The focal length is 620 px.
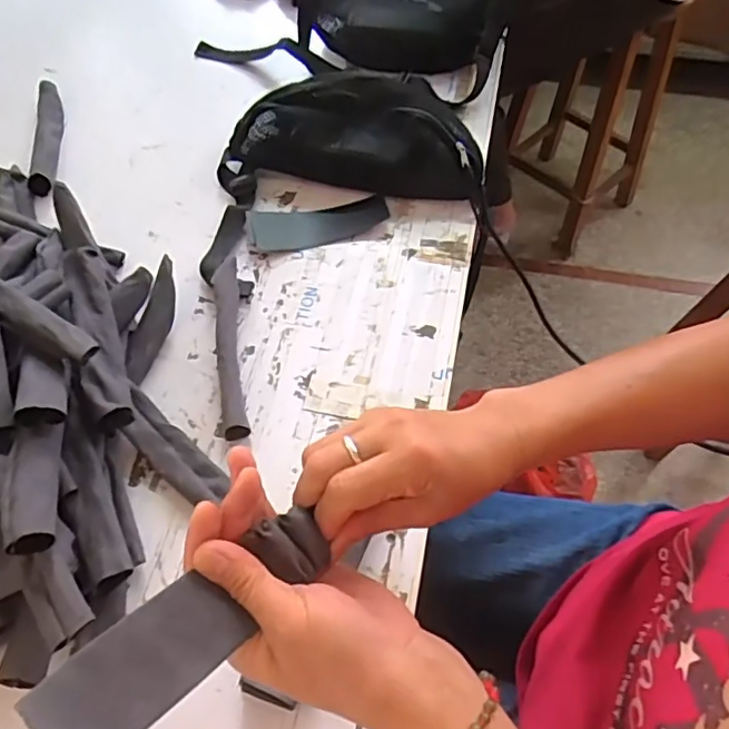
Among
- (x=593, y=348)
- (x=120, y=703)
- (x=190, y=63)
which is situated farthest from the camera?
(x=593, y=348)

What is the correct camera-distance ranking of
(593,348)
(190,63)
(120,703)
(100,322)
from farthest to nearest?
(593,348), (190,63), (100,322), (120,703)

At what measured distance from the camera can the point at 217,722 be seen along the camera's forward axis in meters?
0.442

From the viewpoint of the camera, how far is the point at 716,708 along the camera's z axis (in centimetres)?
26.7

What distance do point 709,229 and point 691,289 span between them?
227 millimetres

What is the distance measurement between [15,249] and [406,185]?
0.415 metres

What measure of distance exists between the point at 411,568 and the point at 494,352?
1056 millimetres

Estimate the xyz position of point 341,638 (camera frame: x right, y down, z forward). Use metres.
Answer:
(-0.011, 0.129, 0.297)

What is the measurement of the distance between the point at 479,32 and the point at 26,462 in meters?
0.717

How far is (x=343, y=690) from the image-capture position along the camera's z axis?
29.8 cm

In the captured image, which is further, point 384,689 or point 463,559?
point 463,559

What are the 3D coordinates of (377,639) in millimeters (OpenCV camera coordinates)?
(6, 134, 307)

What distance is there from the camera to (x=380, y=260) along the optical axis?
66.0 cm

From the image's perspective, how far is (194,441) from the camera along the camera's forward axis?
22.10 inches

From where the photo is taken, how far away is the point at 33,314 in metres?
0.506

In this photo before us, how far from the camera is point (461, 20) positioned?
0.794m

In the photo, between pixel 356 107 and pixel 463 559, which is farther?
pixel 356 107

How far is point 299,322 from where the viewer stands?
0.624 meters

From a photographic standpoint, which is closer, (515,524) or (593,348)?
(515,524)

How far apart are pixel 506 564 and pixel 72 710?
1.258 feet

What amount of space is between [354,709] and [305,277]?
0.437m

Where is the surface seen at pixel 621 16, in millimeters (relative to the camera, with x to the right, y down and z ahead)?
(412, -558, 998)

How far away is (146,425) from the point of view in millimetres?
543
